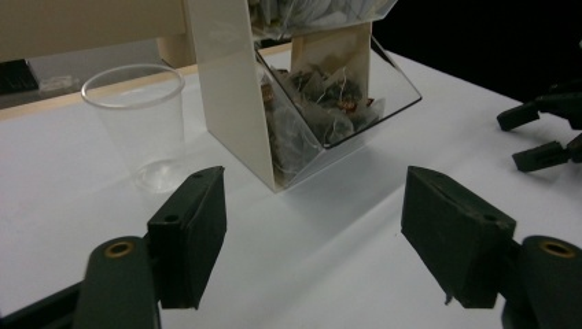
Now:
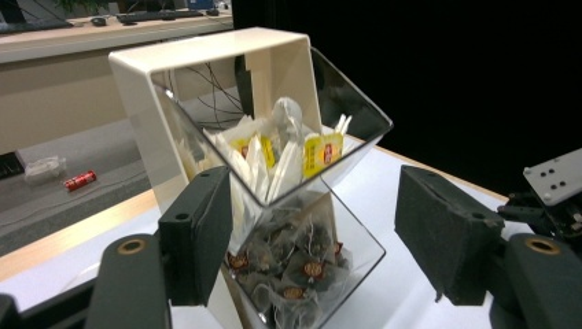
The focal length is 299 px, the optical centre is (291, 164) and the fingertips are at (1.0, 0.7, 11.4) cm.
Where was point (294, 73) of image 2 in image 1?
out of view
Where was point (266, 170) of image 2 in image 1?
out of view
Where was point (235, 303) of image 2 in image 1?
[269, 134]
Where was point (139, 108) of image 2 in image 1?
out of view
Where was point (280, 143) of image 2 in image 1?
out of view
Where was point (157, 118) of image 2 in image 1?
out of view
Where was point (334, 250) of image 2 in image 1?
[365, 102]
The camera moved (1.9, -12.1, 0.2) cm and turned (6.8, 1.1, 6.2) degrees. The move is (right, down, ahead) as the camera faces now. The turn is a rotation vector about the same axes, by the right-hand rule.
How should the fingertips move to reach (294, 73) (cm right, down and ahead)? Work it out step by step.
Match in image 1: out of view, so can't triangulate
Depth by eye ~ 26.7 cm
Right of the camera = (x - centre x) * depth / focal length = (294 - 291) * 26.7 / 299 = 0.3 cm
Down from the camera = (y - centre y) * depth / focal length = (73 - 164) * 26.7 / 299 = -8.1 cm
From the fingertips = (right, down, depth) - fingertips = (0.3, -8.1, 26.7) - (1.0, 0.7, 11.4) = (-0.7, -8.8, 15.3) cm
Is that point where the fingertips would close? no
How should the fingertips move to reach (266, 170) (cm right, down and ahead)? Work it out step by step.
Match in image 1: out of view, so can't triangulate
Depth by eye ~ 18.5 cm
Right of the camera = (x - centre x) * depth / focal length = (266 - 291) * 18.5 / 299 = -1.5 cm
Down from the camera = (y - centre y) * depth / focal length = (170 - 164) * 18.5 / 299 = 0.4 cm
From the fingertips = (right, down, depth) - fingertips = (-1.5, 0.4, 18.5) - (1.0, 0.7, 11.4) = (-2.5, -0.3, 7.1) cm
Is that point where the fingertips would close? no
